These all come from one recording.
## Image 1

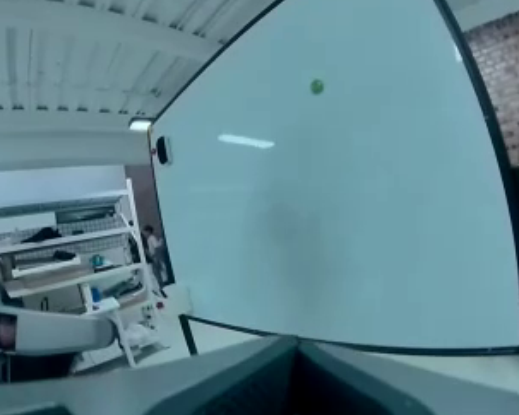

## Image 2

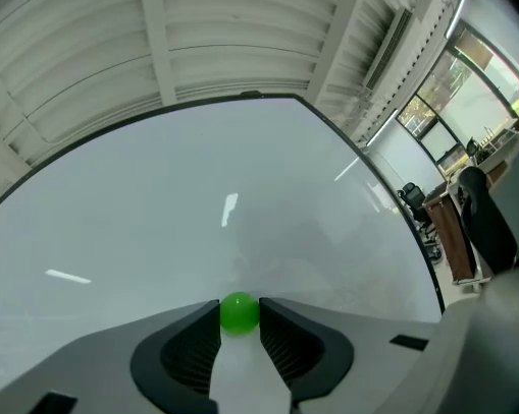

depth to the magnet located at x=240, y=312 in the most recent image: 0.090 meters
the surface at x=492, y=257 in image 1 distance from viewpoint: 0.317 meters
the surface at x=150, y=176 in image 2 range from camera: 0.144 meters
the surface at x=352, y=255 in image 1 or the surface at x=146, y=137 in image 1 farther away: The surface at x=146, y=137 in image 1
